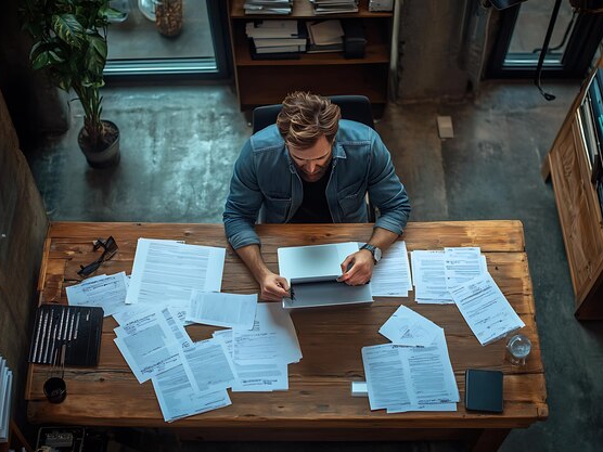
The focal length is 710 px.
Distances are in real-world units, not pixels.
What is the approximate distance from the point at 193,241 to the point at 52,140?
72.5 inches

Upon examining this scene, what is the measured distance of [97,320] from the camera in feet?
8.08

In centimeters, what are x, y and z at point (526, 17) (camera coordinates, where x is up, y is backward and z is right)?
(122, -414, 132)

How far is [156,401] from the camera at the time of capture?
7.57 ft

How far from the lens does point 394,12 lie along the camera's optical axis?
3.62 metres

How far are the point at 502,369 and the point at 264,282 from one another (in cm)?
85

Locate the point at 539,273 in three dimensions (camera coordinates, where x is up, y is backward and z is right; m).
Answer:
(-0.24, -3.53, 1.19)

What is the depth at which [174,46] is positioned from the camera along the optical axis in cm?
425

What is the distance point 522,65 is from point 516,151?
0.58 metres

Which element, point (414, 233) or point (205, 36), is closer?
point (414, 233)

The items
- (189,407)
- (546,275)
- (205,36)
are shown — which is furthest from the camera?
(205,36)

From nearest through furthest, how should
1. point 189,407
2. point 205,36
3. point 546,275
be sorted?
point 189,407 < point 546,275 < point 205,36

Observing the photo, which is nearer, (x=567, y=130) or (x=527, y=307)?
(x=527, y=307)

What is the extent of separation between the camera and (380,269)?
2.57 metres

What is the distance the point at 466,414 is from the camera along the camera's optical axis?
2.27 m

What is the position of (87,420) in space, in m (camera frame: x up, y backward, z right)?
(-0.63, -2.30, -0.69)

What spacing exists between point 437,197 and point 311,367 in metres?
1.73

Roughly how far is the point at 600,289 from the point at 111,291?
226 cm

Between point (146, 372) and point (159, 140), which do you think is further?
point (159, 140)

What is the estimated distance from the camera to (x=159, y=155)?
4009 millimetres

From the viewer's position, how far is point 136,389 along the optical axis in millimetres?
2333

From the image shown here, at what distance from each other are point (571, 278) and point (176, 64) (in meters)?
2.56

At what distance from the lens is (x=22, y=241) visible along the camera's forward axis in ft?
8.92
